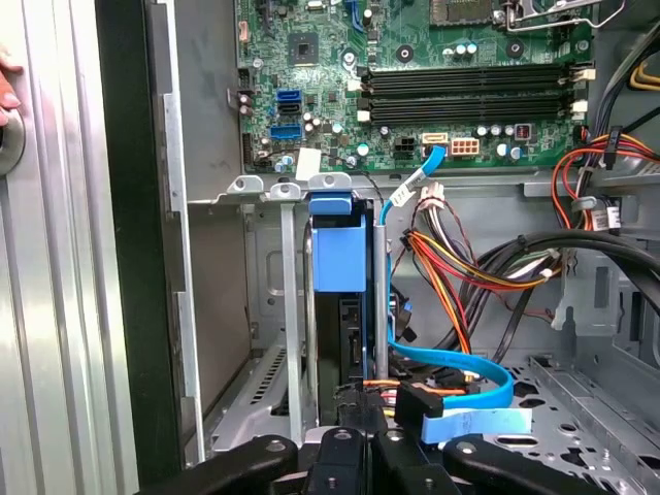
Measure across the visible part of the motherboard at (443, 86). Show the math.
Physical span ~ 23.9 cm
Edge pixels: (238, 86), (586, 86)
Span in the image = 586 - 238 = 348 px
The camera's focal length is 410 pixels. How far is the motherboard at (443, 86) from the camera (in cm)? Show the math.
Depth = focal length * physical span / span in the image = 410 * 23.9 / 348 = 28.2 cm
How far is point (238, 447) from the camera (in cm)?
10.8
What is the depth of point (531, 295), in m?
0.309
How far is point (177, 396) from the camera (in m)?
0.165
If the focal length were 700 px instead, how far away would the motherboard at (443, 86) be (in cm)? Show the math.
Depth = focal length * physical span / span in the image = 700 * 23.9 / 348 = 48.1 cm
